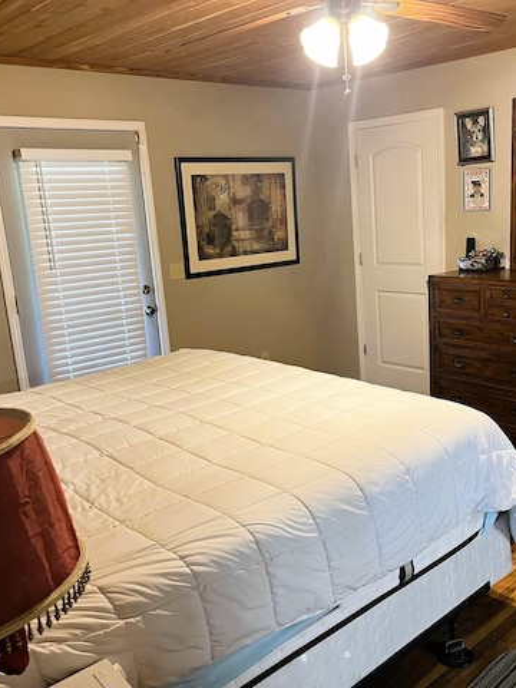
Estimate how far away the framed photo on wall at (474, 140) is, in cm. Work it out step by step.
Endpoints: (474, 109), (474, 164)
Physical size ≈ 36.6 cm
Size in the image = 164 - 109 = 55 px
Focal length ≈ 650 px
Distance from the camera = focal length × physical size / size in the image = 650 × 36.6 / 55 = 432.5 cm
